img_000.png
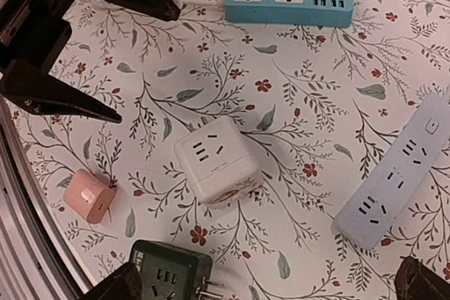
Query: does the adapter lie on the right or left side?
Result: right
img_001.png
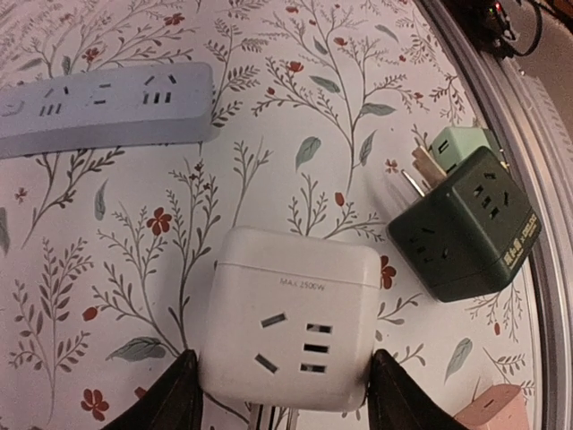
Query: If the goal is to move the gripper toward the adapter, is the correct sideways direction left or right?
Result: right
